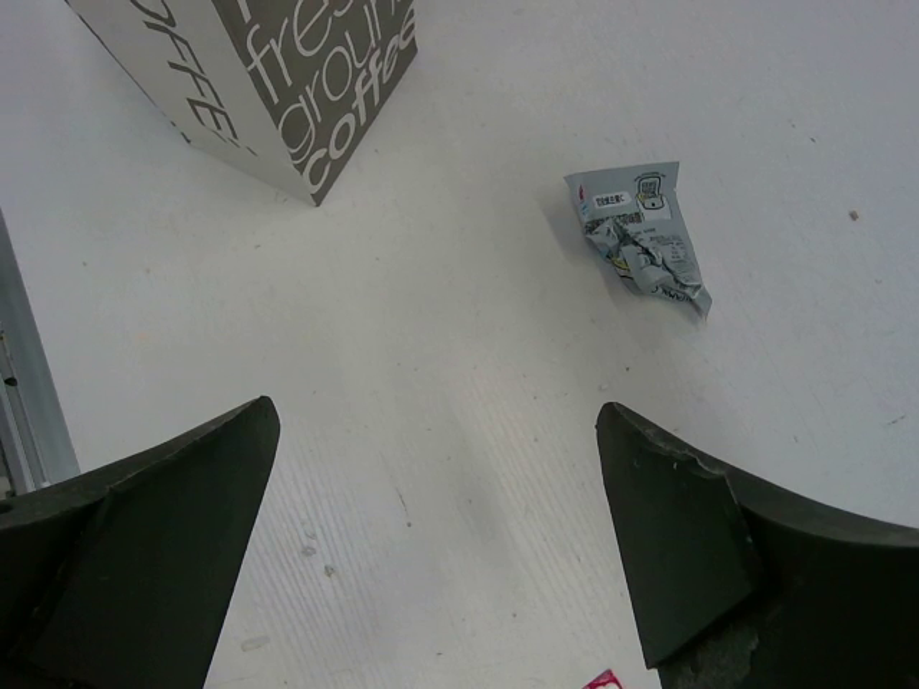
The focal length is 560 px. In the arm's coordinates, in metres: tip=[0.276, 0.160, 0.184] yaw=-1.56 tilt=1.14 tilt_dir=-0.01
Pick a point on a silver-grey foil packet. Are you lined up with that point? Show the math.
Silver-grey foil packet: pixel (626, 207)
Going straight down, the gripper lands at: (434, 458)
Gap right in the picture: about 0.113 m
Gap up in the picture: about 0.149 m
Picture right, in the arm's axes = (cos(yaw), sin(yaw)) = (cos(-1.56), sin(-1.56)) = (0.011, -1.000)
Picture up, in the arm's axes = (-sin(yaw), cos(yaw)) = (1.000, 0.011)
Move = gap right * picture right + gap up * picture up = 0.113 * (0.011, -1.000) + 0.149 * (1.000, 0.011) = (0.150, -0.111) m
Goal = tip + move = (0.276, 0.160) + (0.150, -0.111) = (0.426, 0.049) m
Length of the move = sqrt(0.150^2 + (-0.111)^2) = 0.187 m
Lined up (within 0.02 m)? 0.187 >= 0.02, so no
